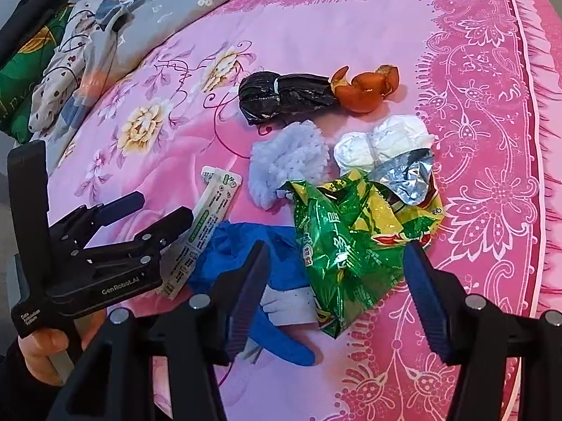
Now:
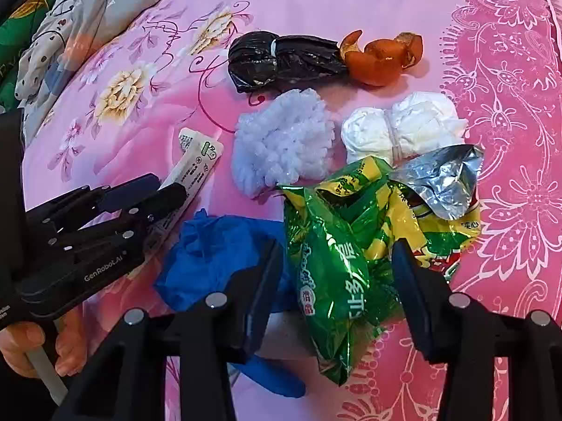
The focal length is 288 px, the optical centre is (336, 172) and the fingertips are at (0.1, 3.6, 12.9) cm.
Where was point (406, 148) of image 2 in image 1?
[384, 162]
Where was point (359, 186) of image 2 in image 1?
[346, 185]
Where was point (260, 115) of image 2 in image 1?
[270, 143]
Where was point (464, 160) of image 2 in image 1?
[422, 160]
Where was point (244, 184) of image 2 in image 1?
[259, 198]
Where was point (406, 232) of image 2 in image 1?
[383, 218]
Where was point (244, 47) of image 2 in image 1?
[251, 86]
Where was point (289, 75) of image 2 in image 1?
[290, 109]
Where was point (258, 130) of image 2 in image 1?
[270, 154]
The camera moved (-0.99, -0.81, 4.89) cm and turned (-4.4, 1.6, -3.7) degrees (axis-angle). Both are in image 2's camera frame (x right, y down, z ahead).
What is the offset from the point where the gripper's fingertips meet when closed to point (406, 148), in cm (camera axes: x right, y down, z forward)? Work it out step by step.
In image 1: (384, 162)
Lens distortion: small
With the camera's turn undone = (384, 162) rotated by (4.4, -1.6, 3.7) degrees = (377, 143)
Shift in x = 377 - 406 = -29 px
Pixels from centre = 377 - 336 = 41 px
Depth = (focal length * move right - pixels from centre * move ahead) / shift = (288 * (-0.99) - 41 * 4.89) / (-29) = (-285.12 - 200.49) / (-29) = -485.61 / (-29) = 16.7 cm
Right of the camera = (x - centre x) * depth / focal length = (406 - 336) * 16.7 / 288 = 4.1 cm
Down from the camera = (y - centre y) * depth / focal length = (148 - 172) * 16.7 / 288 = -1.4 cm
From the fingertips = (right, down, depth) - fingertips = (4.1, -1.4, 16.7) - (0.1, 3.6, 12.9) = (4.0, -5.0, 3.8) cm
Between the fingers? no
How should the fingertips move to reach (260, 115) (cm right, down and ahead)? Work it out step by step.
In image 1: (270, 143)
Lens distortion: small
With the camera's turn undone = (270, 143) rotated by (4.4, -1.6, 3.7) degrees = (263, 116)
Shift in x = 263 - 260 = 3 px, too small to triangulate
Depth by eye ≈ 14.9 cm
Right of the camera ≈ -4.1 cm
Down from the camera ≈ -3.0 cm
From the fingertips = (right, down, depth) - fingertips = (-4.1, -3.0, 14.9) - (0.1, 3.6, 12.9) = (-4.2, -6.6, 2.0) cm
Between the fingers? no
